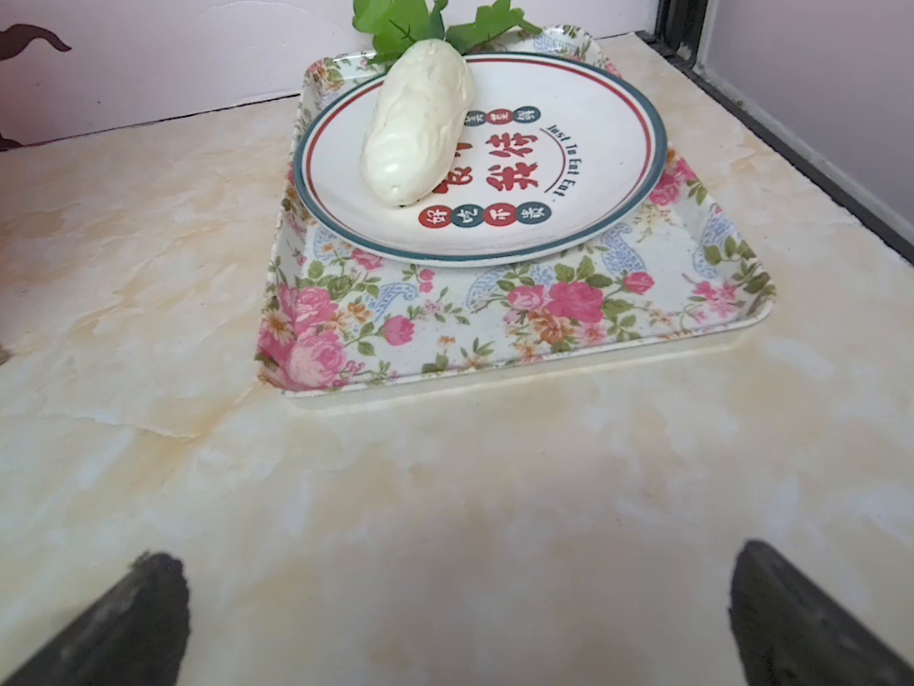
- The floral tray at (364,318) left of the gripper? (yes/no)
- yes
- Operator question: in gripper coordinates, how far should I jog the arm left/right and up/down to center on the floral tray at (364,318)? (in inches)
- 1.8 in to the left, then 2.0 in down
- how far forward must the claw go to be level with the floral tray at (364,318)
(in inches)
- 6.4 in
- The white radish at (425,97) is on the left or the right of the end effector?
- left
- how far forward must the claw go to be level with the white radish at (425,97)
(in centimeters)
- 24.1 cm
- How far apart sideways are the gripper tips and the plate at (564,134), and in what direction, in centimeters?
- 6.3 cm to the right
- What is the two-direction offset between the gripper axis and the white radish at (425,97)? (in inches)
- 0.8 in to the left, then 1.1 in up
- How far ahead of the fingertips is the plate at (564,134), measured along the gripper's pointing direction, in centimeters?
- 28.4 cm
